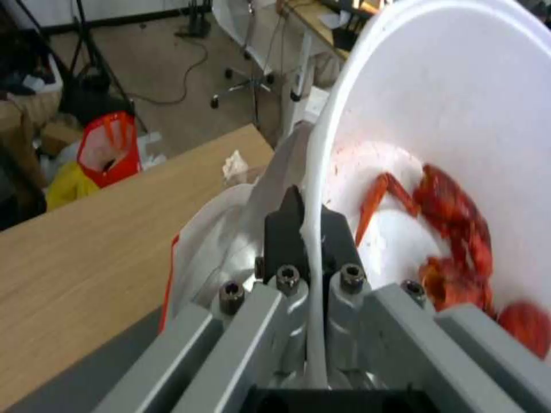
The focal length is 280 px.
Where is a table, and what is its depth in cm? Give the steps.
Location: (115, 229)
Endpoints: (80, 200), (154, 308)
Span in the image = sqrt((154 - 80)^2 + (308 - 200)^2) = 131 px
Actual span: about 25.2 cm
Distance from the camera = focal length * actual span / span in the image = 280 * 25.2 / 131 = 53.9 cm
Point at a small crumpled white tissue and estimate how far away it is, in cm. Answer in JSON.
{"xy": [232, 163], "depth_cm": 71.3}
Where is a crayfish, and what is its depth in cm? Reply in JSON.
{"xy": [454, 229], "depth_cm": 20.8}
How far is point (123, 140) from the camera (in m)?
1.46
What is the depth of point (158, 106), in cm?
206.8
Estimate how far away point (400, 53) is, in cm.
17.2
